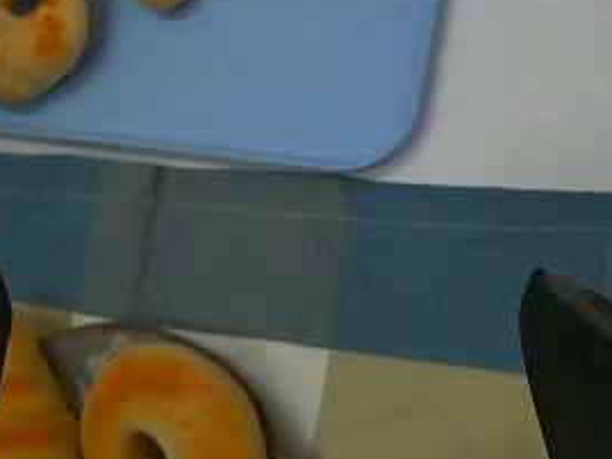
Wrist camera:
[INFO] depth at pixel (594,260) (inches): 15.1
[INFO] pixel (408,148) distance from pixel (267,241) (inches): 3.2
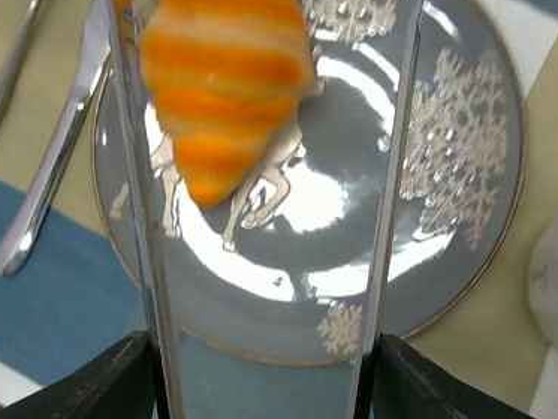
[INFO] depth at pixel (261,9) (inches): 10.4
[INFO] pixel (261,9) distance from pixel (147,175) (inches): 4.1
